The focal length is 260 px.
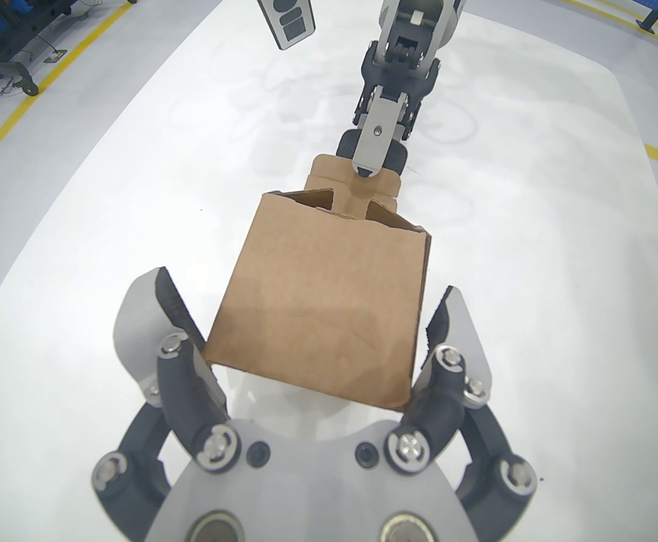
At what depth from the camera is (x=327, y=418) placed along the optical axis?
6.21 inches

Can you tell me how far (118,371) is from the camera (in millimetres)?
155

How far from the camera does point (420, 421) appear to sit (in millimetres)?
67

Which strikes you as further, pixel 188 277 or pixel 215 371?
pixel 188 277

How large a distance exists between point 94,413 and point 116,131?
250 millimetres

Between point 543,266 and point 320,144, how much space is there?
0.224 meters

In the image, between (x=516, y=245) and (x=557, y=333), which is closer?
(x=557, y=333)

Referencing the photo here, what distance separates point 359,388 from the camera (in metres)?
0.092

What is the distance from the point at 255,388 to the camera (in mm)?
160

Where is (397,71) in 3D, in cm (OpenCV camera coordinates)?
(4.4, -12.8, 16.2)

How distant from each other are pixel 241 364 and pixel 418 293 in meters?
0.076

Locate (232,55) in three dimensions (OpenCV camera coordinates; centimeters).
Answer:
(-11.1, -25.0, 28.0)

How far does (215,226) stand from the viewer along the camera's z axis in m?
0.200

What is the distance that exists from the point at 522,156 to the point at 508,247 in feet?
0.380

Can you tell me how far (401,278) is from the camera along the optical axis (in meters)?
0.110

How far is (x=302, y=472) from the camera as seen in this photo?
0.171 feet

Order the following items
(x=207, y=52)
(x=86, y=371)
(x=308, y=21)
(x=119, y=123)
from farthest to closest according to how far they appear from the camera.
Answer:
(x=207, y=52)
(x=119, y=123)
(x=308, y=21)
(x=86, y=371)

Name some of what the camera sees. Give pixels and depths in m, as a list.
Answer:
- carton (321, 309): 0.101 m
